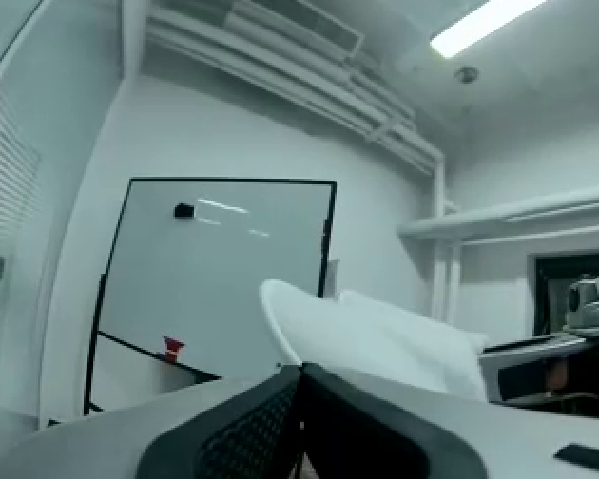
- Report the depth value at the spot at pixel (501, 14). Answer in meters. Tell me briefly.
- Depth: 1.17 metres.
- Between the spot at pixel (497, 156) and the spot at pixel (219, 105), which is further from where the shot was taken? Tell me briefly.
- I think the spot at pixel (497, 156).
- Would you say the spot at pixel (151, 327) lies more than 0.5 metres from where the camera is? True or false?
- true
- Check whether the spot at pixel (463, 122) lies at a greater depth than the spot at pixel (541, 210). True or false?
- true
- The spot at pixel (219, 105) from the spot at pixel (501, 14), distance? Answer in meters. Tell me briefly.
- Around 2.02 metres, point to point.
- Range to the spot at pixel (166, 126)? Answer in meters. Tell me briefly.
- About 1.86 metres from the camera.
